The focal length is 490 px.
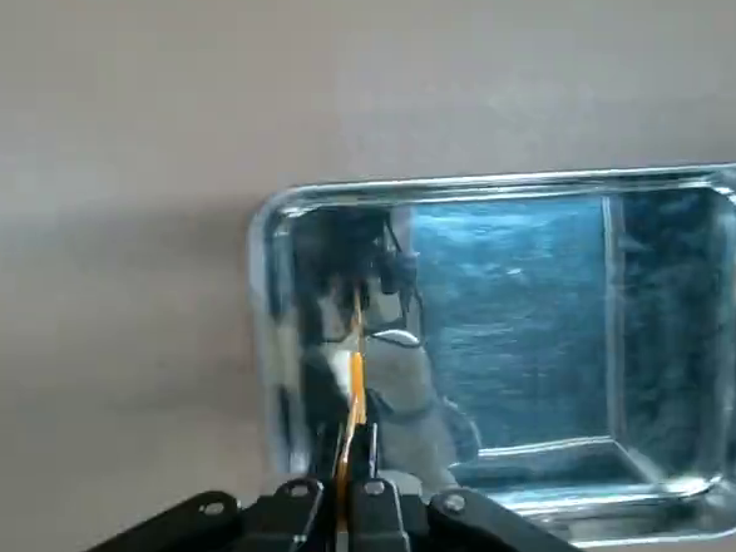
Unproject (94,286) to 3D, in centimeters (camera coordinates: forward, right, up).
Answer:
(25.6, -14.3, -0.5)

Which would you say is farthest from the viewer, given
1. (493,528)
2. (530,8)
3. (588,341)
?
(588,341)

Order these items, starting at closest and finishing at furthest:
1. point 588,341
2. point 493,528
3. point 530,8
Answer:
point 493,528 → point 530,8 → point 588,341

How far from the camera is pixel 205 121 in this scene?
242mm

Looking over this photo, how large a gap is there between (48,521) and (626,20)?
41.1 centimetres

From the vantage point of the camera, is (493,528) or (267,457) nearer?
(493,528)

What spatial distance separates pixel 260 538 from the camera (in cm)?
8.6

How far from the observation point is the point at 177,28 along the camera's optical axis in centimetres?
23.4

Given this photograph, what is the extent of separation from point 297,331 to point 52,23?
0.189m

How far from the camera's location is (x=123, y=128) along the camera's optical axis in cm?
24.2

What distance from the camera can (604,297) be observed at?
25.8 centimetres

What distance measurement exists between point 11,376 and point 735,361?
1.301 ft

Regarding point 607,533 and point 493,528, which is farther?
point 607,533

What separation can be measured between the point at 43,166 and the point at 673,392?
35.7 centimetres

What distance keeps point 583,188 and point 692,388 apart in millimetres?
133

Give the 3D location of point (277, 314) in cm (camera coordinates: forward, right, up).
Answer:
(25.0, -4.6, -1.9)

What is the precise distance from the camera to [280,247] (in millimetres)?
241

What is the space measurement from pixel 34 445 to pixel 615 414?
32.5 cm

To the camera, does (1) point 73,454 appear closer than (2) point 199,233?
No

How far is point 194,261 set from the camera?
253 mm

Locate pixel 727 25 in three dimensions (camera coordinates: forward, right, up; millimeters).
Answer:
(236, 180, 125)

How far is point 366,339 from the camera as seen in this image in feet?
0.841

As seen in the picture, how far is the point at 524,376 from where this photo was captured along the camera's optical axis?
0.266 m
